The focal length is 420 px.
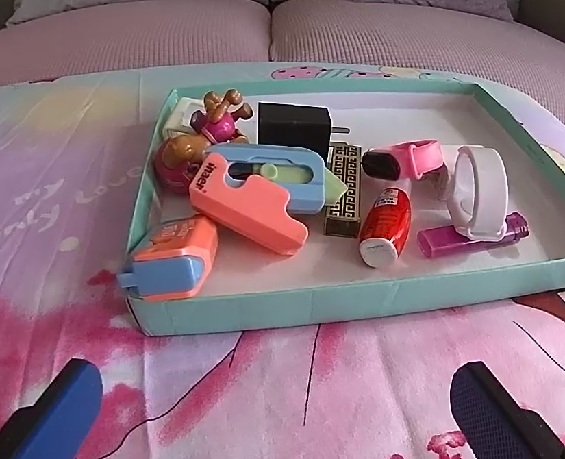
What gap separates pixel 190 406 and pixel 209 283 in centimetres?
7.4

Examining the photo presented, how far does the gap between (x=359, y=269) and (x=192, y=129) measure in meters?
0.156

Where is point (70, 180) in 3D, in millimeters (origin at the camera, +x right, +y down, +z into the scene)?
(-165, -39, 299)

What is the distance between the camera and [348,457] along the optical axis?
152 mm

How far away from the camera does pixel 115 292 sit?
218 millimetres

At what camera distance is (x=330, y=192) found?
0.789 feet

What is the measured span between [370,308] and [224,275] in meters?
0.081

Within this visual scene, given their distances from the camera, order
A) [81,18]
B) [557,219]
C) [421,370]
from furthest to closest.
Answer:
1. [81,18]
2. [557,219]
3. [421,370]

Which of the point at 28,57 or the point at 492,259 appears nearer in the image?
the point at 492,259

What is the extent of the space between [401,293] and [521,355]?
0.242 ft

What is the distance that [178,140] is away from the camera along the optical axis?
25.5 cm

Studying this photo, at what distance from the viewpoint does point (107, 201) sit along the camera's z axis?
280 millimetres

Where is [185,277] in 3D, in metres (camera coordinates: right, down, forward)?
(-0.042, 0.021, 0.177)

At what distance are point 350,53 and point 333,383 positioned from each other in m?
0.503

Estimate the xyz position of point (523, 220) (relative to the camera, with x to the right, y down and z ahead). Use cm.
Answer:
(15.9, -0.6, 24.6)

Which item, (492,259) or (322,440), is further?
(492,259)

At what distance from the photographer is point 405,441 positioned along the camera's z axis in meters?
0.157

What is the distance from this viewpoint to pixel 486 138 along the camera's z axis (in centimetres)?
34.5

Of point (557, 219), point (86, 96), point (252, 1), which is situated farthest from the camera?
point (252, 1)

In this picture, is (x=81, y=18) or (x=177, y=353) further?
(x=81, y=18)

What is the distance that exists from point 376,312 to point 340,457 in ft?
0.247

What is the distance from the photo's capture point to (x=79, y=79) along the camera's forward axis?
45.2 centimetres

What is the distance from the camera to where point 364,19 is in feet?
2.171
